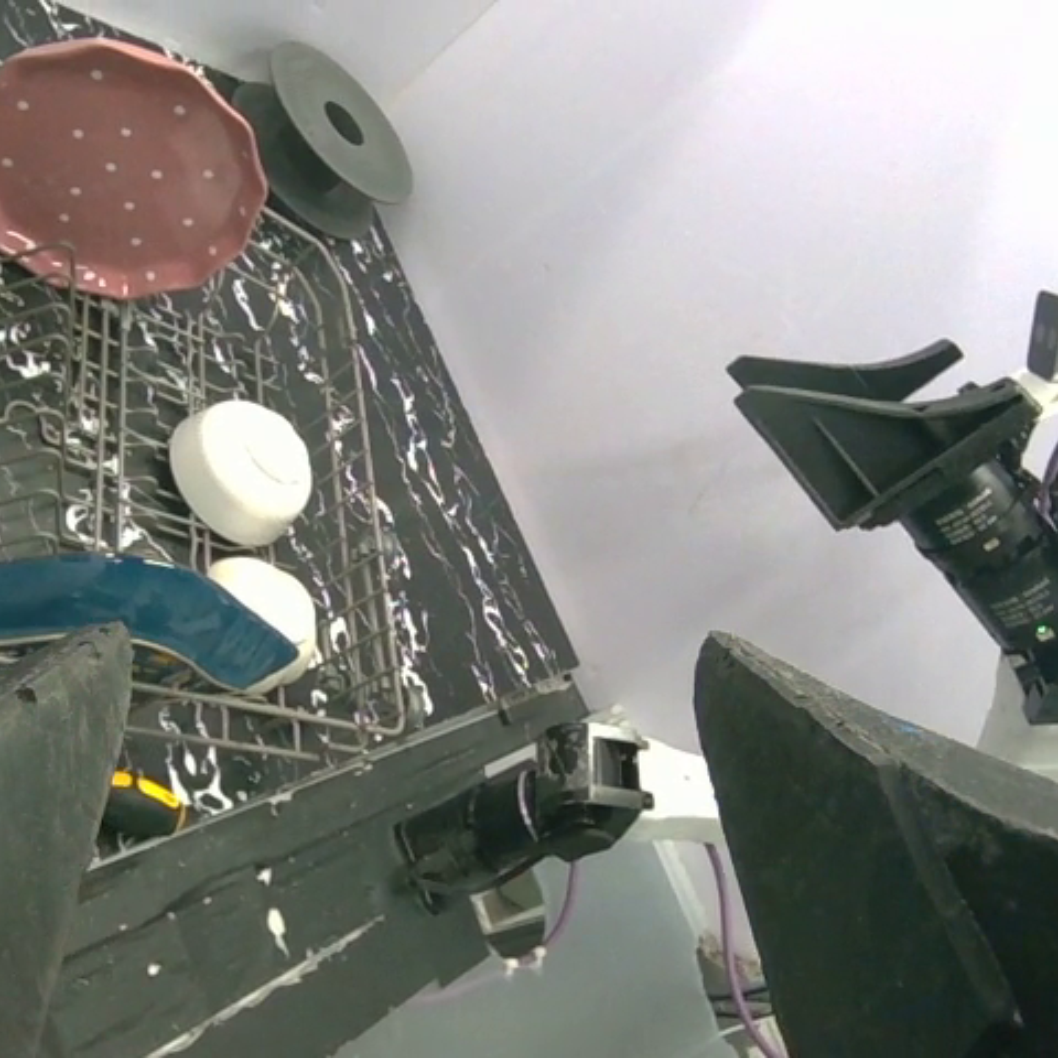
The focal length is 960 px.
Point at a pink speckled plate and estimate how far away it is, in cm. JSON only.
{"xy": [106, 159], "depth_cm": 61.7}
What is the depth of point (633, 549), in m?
0.97
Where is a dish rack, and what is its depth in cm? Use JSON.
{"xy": [29, 384], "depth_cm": 62.6}
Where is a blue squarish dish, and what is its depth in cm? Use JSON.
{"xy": [34, 596], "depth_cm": 41.9}
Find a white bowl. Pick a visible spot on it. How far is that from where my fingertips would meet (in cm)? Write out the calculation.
Where the fingertips would meet: at (407, 652), depth ~ 14.9 cm
White bowl: at (236, 450), depth ~ 66.1 cm
Ahead = object depth - fingertip depth = 66.1 - 14.9 = 51.2 cm
Right of the fingertips ~ -12.6 cm
Down from the fingertips ~ -7.8 cm
Total distance = sqrt(ahead**2 + right**2 + down**2) = sqrt(51.2**2 + (-12.6)**2 + (-7.8)**2) = 53.3 cm
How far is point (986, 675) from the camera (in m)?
0.79
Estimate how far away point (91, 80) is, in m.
0.57
